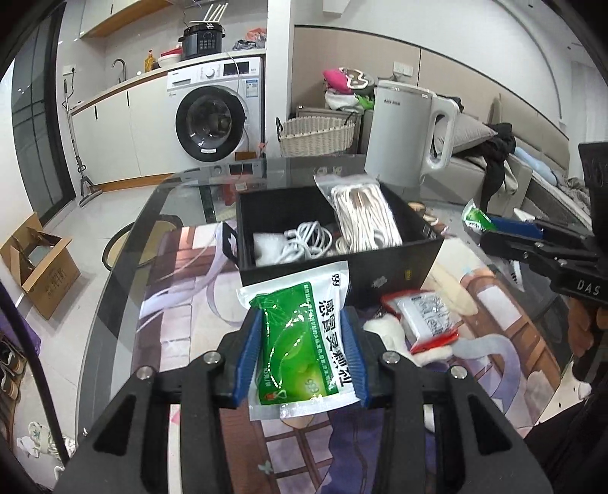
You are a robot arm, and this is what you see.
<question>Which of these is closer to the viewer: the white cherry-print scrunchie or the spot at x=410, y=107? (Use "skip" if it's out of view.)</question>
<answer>skip</answer>
<question>Please compare the spot at x=252, y=205 and the spot at x=466, y=247 and say which is nearer to the camera.</question>
<answer>The spot at x=252, y=205.</answer>
<question>Point to the black box. (Use "skip" if it's out of view.)</question>
<answer>x=395, y=272</answer>
<question>Where in the image do you see a red-edged packet, and how far from the camera (in inches)? (Use "skip" if it's out of view.)</question>
<answer>x=425, y=317, 7.0 inches</answer>
<question>how far the spot at x=222, y=220 from the spot at x=417, y=75</question>
<answer>About 81.3 inches.</answer>
